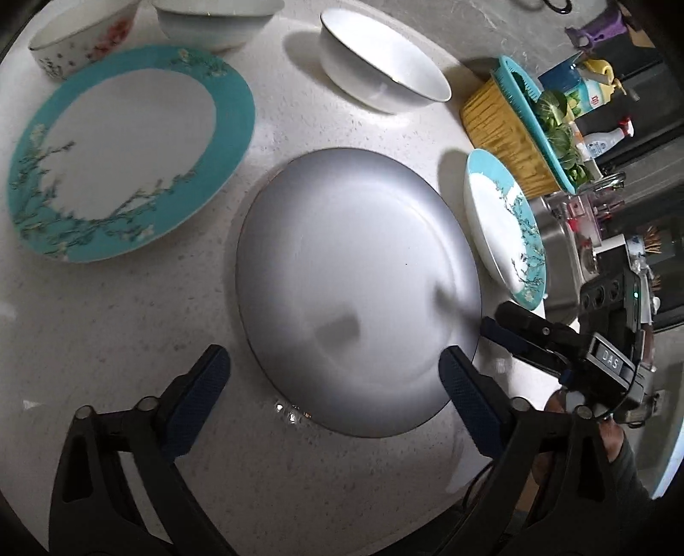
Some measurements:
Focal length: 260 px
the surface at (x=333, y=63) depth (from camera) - 17 centimetres
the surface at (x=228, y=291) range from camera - 13 centimetres
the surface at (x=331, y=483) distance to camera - 13 centimetres
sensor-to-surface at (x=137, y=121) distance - 12 centimetres
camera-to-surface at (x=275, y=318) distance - 13 centimetres
